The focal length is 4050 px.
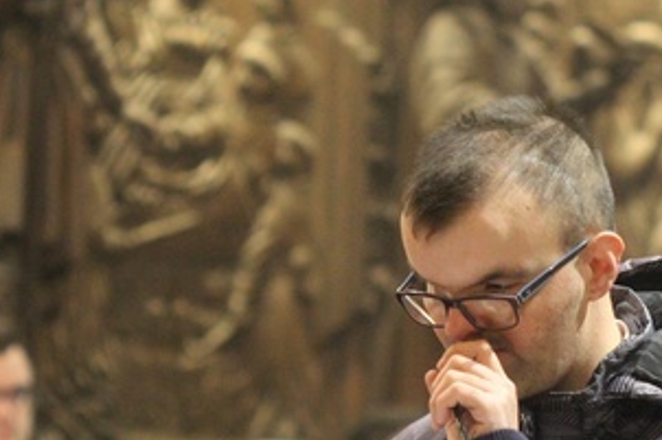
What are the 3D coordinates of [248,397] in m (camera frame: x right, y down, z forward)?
(-0.30, 0.64, 14.60)

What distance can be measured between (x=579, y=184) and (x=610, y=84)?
11.0 m

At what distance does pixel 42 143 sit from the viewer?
45.3 feet

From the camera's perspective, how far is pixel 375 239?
49.2ft

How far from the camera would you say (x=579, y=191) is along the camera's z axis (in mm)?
4909

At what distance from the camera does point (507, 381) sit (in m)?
4.57

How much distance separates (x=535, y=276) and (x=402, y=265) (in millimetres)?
10459

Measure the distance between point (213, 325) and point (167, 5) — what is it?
1.15 m

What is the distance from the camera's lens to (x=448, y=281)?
4737 millimetres

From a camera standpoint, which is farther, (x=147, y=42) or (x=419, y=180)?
(x=147, y=42)

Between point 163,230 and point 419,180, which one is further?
point 163,230

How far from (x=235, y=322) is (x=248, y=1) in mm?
1183

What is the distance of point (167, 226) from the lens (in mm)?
14259

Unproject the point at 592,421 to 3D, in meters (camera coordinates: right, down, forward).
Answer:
(0.31, 0.24, 4.85)

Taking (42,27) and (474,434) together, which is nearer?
(474,434)

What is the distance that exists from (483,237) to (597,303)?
1.00 feet

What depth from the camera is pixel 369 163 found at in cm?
1504

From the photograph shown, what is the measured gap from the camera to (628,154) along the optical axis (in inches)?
627

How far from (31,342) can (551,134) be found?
8844 mm

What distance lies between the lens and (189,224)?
14347mm

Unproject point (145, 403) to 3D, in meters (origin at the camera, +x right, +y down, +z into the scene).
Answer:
(-0.65, 0.64, 14.20)
